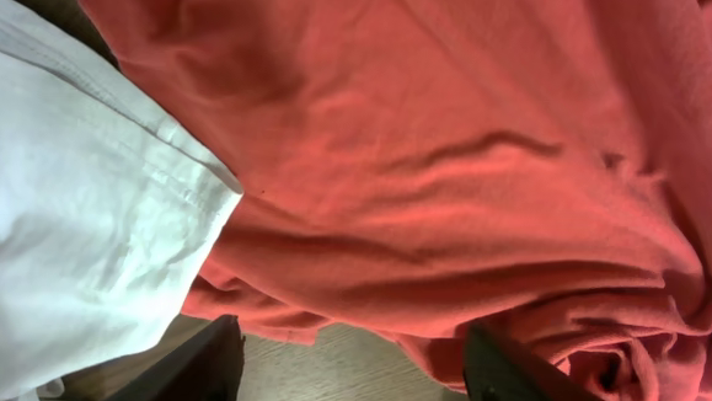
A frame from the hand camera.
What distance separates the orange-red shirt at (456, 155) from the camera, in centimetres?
17.4 cm
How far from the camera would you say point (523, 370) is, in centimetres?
6.7 cm
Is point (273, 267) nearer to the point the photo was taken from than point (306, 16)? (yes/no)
no
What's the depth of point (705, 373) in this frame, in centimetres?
18.2 cm
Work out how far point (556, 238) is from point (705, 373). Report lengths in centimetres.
9.2 cm
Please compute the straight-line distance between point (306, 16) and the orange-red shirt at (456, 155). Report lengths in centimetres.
8.6 cm
